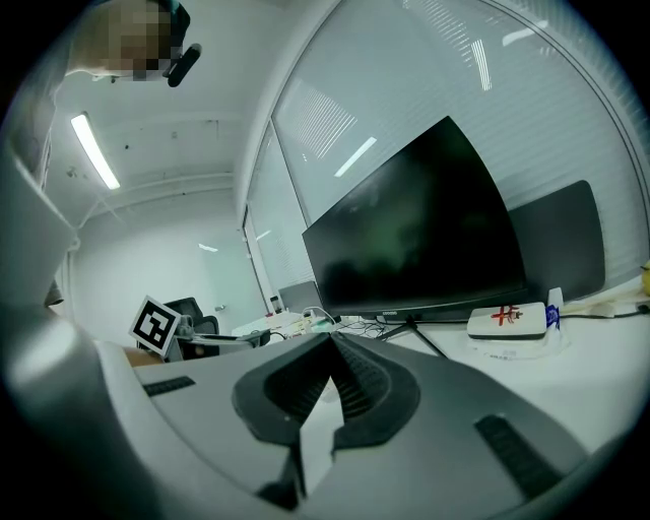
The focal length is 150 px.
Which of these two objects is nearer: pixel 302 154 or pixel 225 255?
pixel 302 154

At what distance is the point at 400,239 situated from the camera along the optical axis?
12.88 inches

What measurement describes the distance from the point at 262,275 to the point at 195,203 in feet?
7.164

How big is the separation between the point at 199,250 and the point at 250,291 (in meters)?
1.246

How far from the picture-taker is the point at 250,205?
195.8cm

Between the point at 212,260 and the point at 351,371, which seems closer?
the point at 351,371

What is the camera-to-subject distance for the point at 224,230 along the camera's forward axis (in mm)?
2622

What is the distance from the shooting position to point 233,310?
2403mm

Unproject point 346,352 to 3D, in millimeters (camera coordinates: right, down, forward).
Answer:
(12, 58, 84)

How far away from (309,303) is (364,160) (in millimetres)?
886

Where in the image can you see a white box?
[506, 321]

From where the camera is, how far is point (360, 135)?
1.633 feet

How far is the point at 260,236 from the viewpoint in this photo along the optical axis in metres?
1.772

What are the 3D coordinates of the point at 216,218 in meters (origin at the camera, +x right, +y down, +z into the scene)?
(-2.188, -0.775, 2.593)

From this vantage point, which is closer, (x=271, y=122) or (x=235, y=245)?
(x=271, y=122)

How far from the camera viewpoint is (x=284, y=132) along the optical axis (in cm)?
91.3

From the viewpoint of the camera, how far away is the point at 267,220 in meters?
1.467

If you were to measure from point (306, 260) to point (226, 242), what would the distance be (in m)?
2.406
